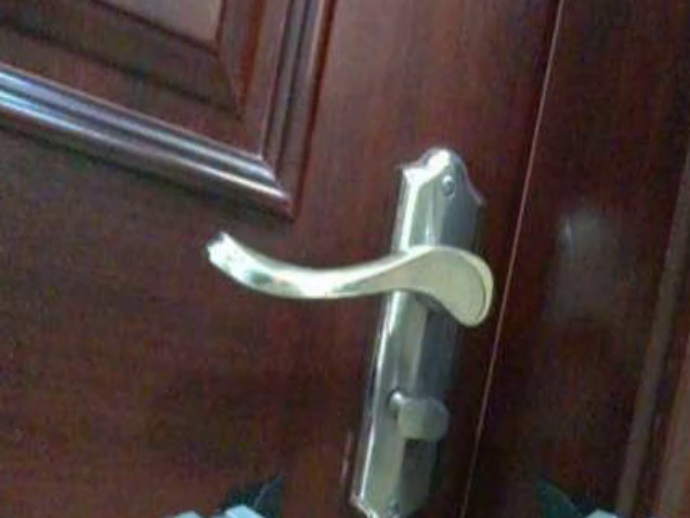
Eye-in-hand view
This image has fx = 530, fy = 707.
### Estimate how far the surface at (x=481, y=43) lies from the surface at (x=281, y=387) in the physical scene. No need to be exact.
17 cm

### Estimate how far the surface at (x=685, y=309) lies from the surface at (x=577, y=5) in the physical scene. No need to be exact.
14 cm

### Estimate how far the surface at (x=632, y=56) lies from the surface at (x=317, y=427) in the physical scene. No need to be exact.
20 cm

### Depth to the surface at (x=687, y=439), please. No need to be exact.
18 cm

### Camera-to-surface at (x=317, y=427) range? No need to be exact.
27 cm

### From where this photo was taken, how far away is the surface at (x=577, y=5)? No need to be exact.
27 cm

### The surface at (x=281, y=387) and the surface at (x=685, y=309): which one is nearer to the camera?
The surface at (x=685, y=309)

